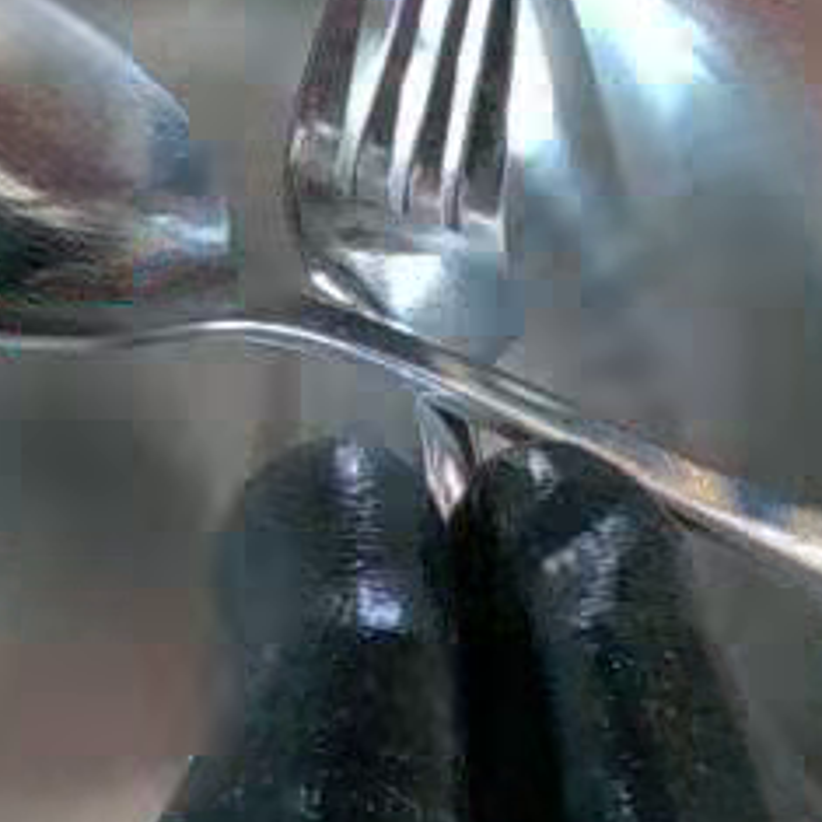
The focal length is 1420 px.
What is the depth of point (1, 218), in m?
0.138
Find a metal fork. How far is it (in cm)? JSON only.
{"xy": [400, 180], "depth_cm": 13.0}
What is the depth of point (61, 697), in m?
0.138
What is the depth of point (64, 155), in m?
0.137
